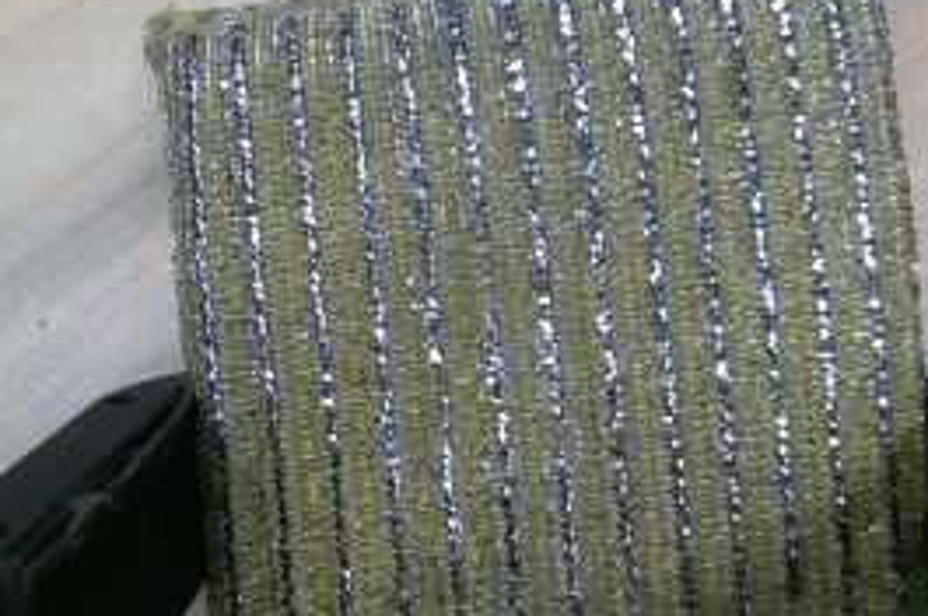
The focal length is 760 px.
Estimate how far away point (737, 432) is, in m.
0.08
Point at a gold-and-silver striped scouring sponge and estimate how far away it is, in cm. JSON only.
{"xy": [544, 222], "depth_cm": 8.4}
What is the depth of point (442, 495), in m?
0.08
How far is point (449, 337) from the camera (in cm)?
8.4
